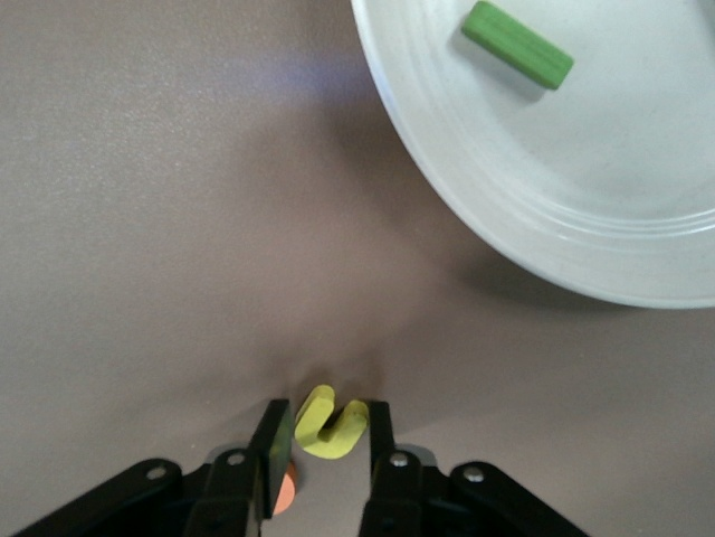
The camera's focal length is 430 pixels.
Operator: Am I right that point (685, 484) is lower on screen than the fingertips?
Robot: yes
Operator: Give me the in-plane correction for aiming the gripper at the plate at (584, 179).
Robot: 3.2 inches right, 3.6 inches up
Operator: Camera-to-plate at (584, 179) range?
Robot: about 5.2 inches
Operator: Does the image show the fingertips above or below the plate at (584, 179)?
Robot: below
